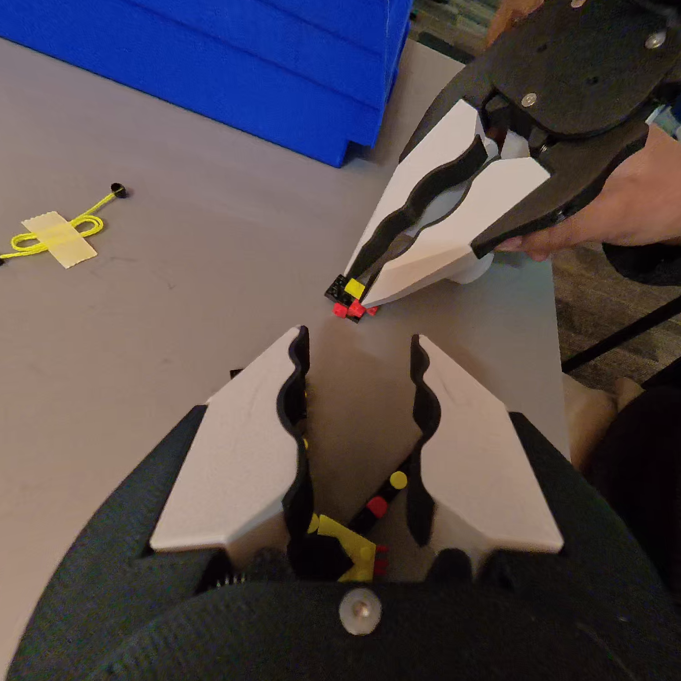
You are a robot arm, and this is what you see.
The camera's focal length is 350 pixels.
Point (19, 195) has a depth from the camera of 0.201 metres.
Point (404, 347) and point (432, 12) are 2.872 metres apart.
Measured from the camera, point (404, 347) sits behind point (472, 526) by 0.146 metres.
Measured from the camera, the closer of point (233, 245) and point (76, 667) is point (76, 667).
